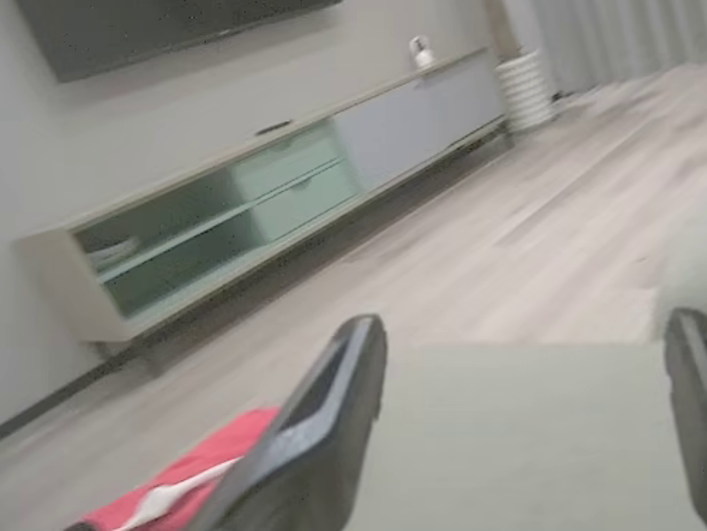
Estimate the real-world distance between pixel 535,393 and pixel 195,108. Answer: Straight line: 2447 mm.
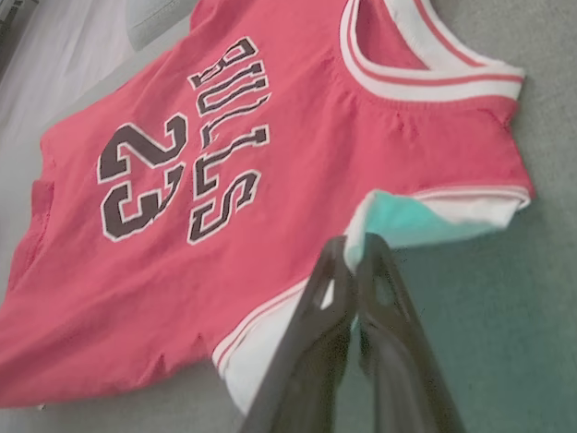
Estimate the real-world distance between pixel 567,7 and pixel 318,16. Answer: Straight line: 156 mm.
